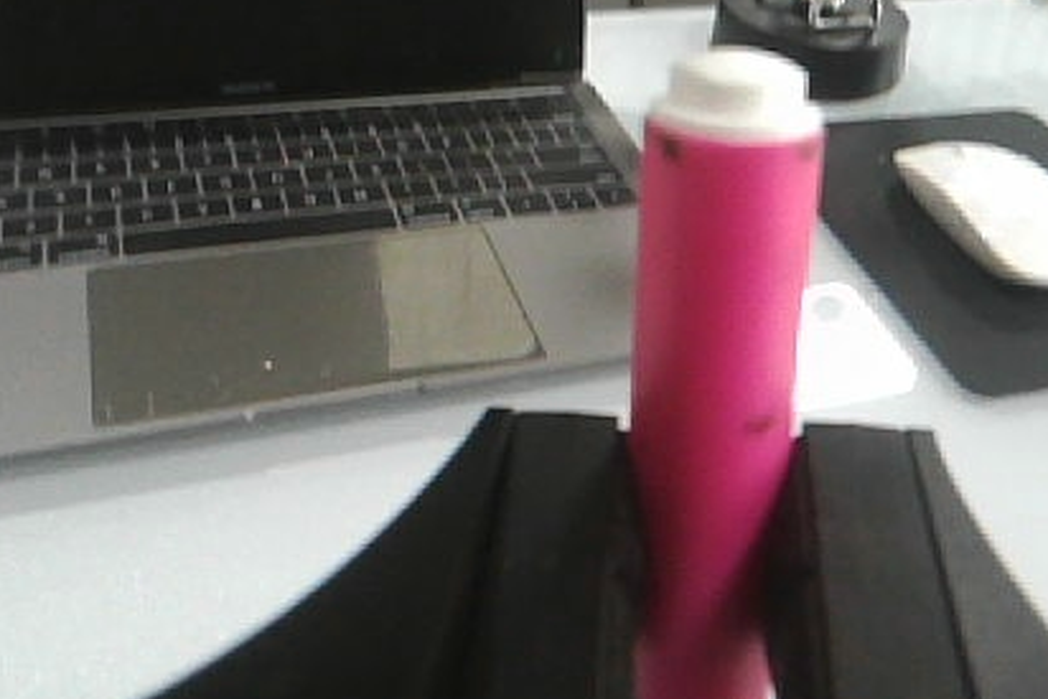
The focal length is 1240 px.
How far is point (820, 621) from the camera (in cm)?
8.7
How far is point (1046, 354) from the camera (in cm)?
47.4
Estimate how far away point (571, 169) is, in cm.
52.9
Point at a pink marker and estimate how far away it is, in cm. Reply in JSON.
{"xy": [733, 138], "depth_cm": 9.3}
